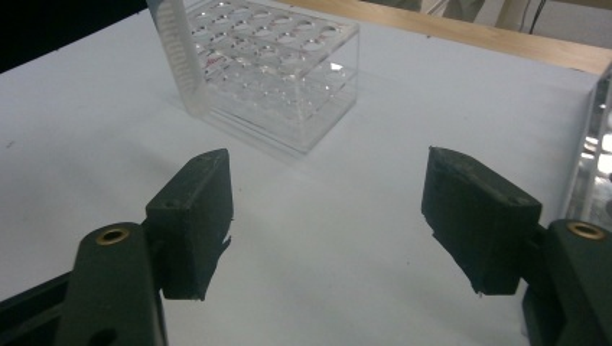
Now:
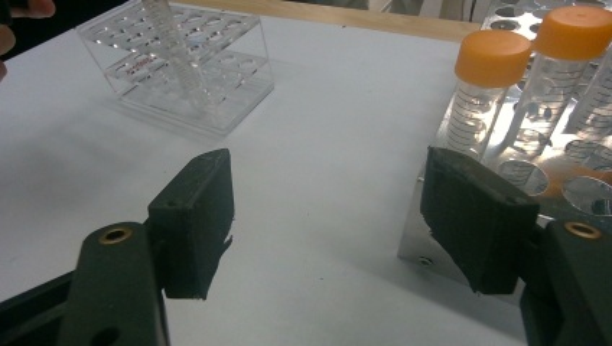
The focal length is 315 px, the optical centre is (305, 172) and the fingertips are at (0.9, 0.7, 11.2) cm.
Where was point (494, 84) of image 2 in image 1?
out of view
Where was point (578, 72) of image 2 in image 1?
out of view
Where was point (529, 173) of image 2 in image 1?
out of view
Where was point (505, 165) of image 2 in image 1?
out of view
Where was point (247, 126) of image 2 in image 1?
[328, 144]
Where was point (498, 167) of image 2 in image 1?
out of view
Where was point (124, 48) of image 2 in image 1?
[208, 48]
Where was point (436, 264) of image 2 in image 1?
out of view
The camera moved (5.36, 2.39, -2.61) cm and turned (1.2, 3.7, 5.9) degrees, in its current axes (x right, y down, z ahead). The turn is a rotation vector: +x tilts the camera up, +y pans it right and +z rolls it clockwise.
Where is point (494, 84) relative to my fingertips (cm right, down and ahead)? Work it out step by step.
In image 1: out of view, so can't triangulate
Depth ≈ 10.1 cm
Right of the camera = (x − centre x) × depth ÷ focal length = (494 − 305) × 10.1 ÷ 315 = 6.1 cm
Down from the camera = (y − centre y) × depth ÷ focal length = (84 − 172) × 10.1 ÷ 315 = -2.8 cm
Offset = (right, down, depth) − fingertips = (6.1, -2.8, 10.1) − (0.9, 0.7, 11.2) = (5.2, -3.5, -1.1) cm
Between the fingers? no
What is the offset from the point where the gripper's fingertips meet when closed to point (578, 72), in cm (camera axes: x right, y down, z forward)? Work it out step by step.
In image 1: out of view, so can't triangulate
Depth ≈ 11.1 cm
Right of the camera = (x − centre x) × depth ÷ focal length = (578 − 305) × 11.1 ÷ 315 = 9.6 cm
Down from the camera = (y − centre y) × depth ÷ focal length = (72 − 172) × 11.1 ÷ 315 = -3.5 cm
Offset = (right, down, depth) − fingertips = (9.6, -3.5, 11.1) − (0.9, 0.7, 11.2) = (8.7, -4.2, -0.1) cm
Between the fingers? no
